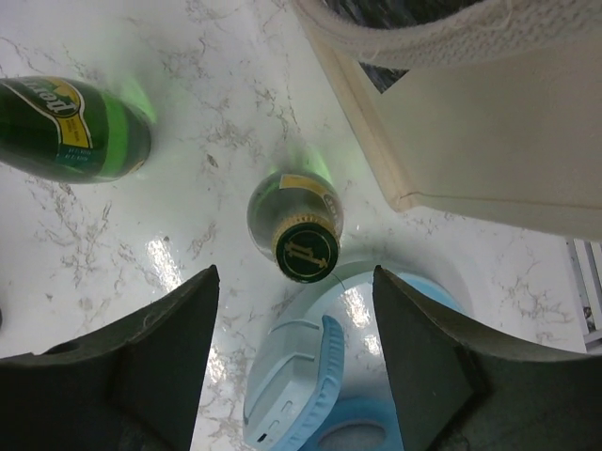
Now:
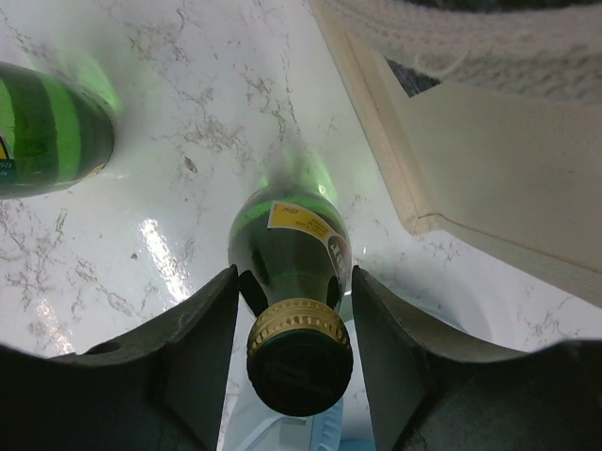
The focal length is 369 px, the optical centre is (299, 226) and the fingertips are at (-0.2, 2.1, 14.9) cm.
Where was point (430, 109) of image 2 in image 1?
[396, 101]
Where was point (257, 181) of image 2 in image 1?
[266, 172]
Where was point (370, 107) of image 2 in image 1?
[355, 107]
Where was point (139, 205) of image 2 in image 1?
[170, 195]
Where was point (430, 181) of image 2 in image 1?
[407, 164]
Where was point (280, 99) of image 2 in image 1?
[283, 104]
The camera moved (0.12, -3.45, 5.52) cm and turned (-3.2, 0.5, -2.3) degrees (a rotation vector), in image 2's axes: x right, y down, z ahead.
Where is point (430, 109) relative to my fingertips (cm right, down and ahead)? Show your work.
Match in image 1: (396, 101)
Lens distortion: small
Corrected for the turn = (396, 101) rotated by (3.2, -0.5, 2.3) degrees = (400, 82)
Parallax in x = 400 − 430 = -30 px
Pixels from centre = 400 − 299 = 101 px
Depth = (focal length × move right − pixels from centre × move ahead) / parallax = (369 × 0.12 − 101 × 5.52) / (-30) = (44.28 − 557.52) / (-30) = -513.24 / (-30) = 17.1 cm
Right of the camera = (x − centre x) × depth / focal length = (430 − 299) × 17.1 / 369 = 6.1 cm
Down from the camera = (y − centre y) × depth / focal length = (109 − 226) × 17.1 / 369 = -5.4 cm
Offset = (right, down, depth) − fingertips = (6.1, -5.4, 17.1) − (-0.2, 2.1, 14.9) = (6.3, -7.5, 2.2) cm
Is that point where the fingertips would close? no
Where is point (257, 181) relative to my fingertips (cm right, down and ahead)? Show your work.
Match in image 1: (266, 172)
Lens distortion: small
Corrected for the turn = (266, 172) rotated by (3.2, -0.5, 2.3) degrees = (265, 149)
Parallax in y = 149 − 181 = -32 px
Pixels from centre = 149 − 226 = -77 px
Depth = (focal length × move down − pixels from centre × move ahead) / parallax = (369 × (-3.45) − (-77) × 5.52) / (-32) = (-1273.05 − (-425.04)) / (-32) = -848.01 / (-32) = 26.5 cm
Right of the camera = (x − centre x) × depth / focal length = (257 − 299) × 26.5 / 369 = -3.0 cm
Down from the camera = (y − centre y) × depth / focal length = (181 − 226) × 26.5 / 369 = -3.2 cm
Offset = (right, down, depth) − fingertips = (-3.0, -3.2, 26.5) − (-0.2, 2.1, 14.9) = (-2.8, -5.3, 11.6) cm
Is that point where the fingertips would close? no
